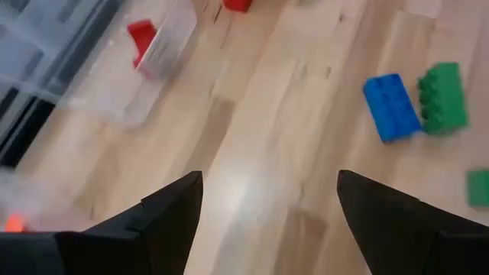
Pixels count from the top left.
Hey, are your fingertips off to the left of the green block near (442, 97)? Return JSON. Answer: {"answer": true}
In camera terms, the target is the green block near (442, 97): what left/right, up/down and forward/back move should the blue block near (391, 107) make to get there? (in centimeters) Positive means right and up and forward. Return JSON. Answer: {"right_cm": 4.1, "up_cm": 0.8, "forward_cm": -1.3}
